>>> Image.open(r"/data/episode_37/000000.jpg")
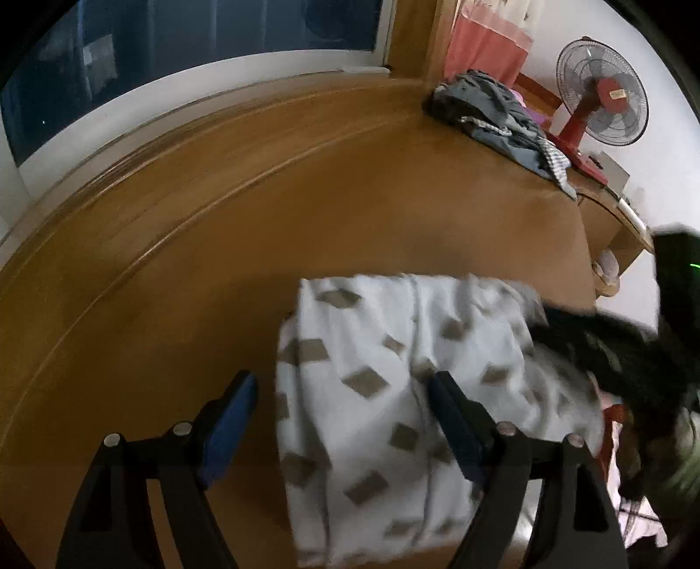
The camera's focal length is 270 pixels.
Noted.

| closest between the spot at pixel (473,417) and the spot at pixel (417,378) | the spot at pixel (473,417) |
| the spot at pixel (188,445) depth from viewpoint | 2.9 inches |
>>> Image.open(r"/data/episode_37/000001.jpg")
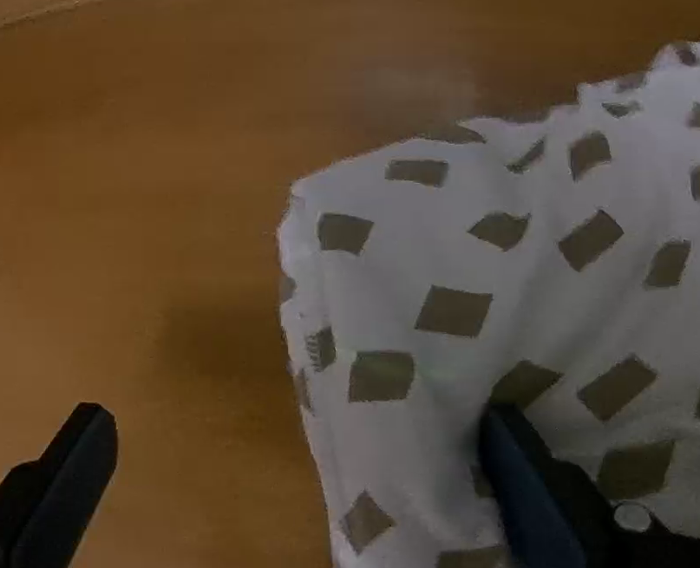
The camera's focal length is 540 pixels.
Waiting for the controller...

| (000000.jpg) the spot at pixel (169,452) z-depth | 2.6 inches |
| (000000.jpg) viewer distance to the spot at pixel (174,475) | 2.3 inches |
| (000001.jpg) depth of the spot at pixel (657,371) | 4.5 inches |
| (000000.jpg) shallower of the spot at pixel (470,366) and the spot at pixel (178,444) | the spot at pixel (178,444) |
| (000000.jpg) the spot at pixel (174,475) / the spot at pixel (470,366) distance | 4.8 inches |
